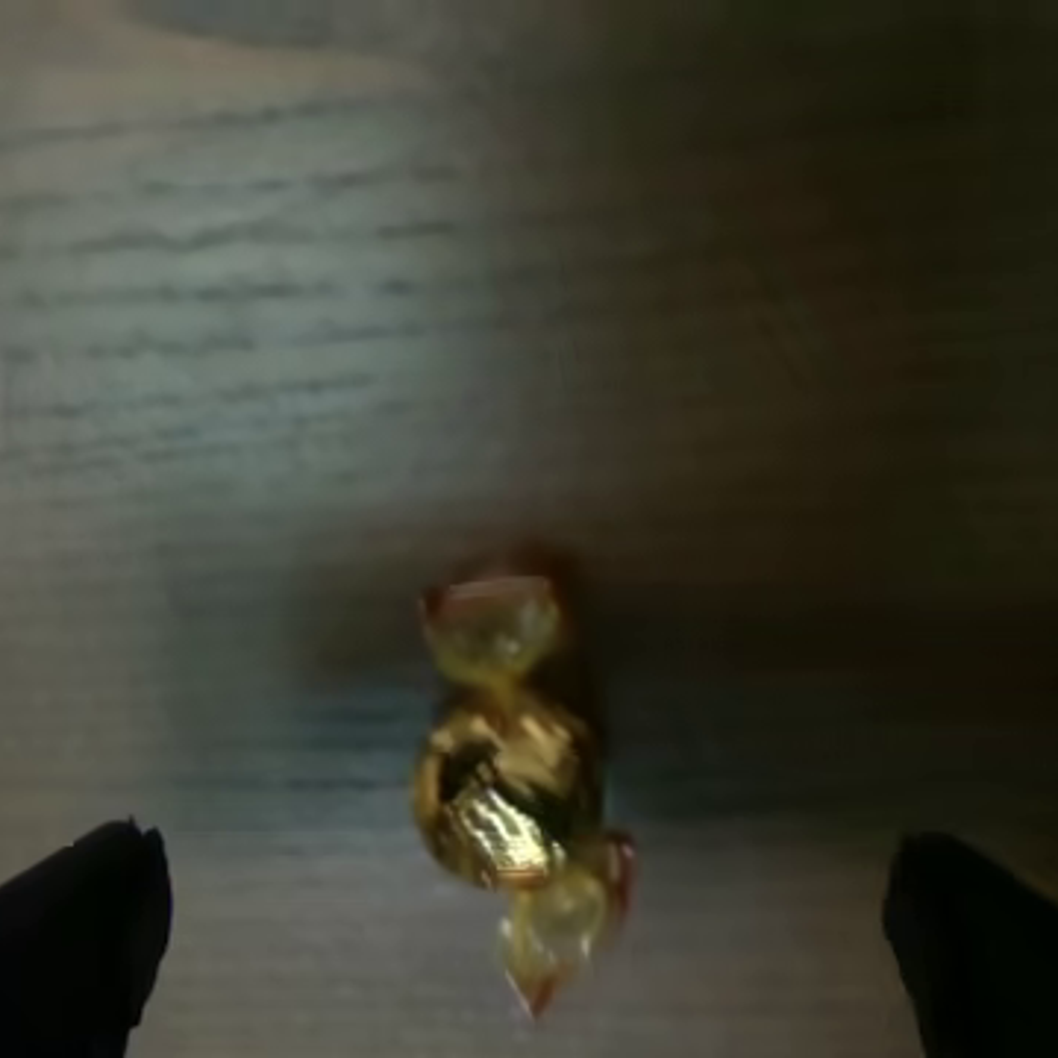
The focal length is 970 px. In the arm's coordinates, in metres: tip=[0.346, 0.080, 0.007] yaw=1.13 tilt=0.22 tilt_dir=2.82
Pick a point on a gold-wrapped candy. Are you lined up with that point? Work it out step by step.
Gold-wrapped candy: at (509, 777)
Where the gripper would land: (543, 803)
Error right in the picture: about -0.003 m
Error up in the picture: about 0.002 m
Picture right, in the arm's axes = (cos(yaw), sin(yaw)) = (cos(1.13), sin(1.13)) = (0.427, 0.904)
Picture up, in the arm's axes = (-sin(yaw), cos(yaw)) = (-0.904, 0.427)
Move = error right * picture right + error up * picture up = -0.003 * (0.427, 0.904) + 0.002 * (-0.904, 0.427) = (-0.003, -0.002) m
Target = tip + move = (0.346, 0.080) + (-0.003, -0.002) = (0.343, 0.078) m
Distance to move = sqrt((-0.003)^2 + (-0.002)^2) = 0.004 m
Lined up (within 0.02 m)? 0.004 < 0.02, so yes
